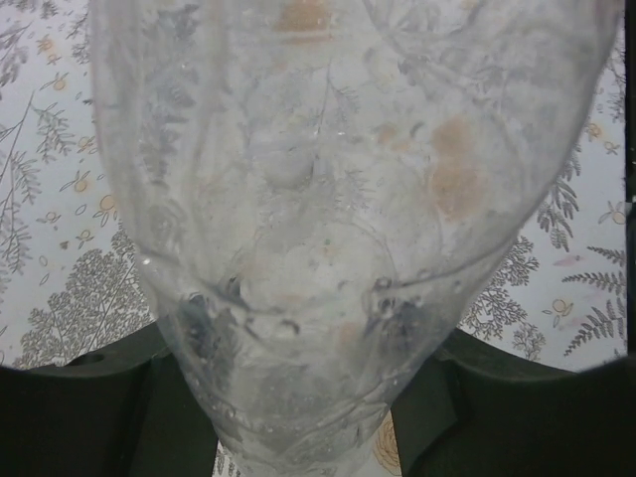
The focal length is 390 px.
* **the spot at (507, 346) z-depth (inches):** 9
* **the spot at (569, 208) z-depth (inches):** 10
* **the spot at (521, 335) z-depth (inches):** 9
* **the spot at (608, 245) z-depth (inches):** 9
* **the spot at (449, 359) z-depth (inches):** 3
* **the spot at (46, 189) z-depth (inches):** 10
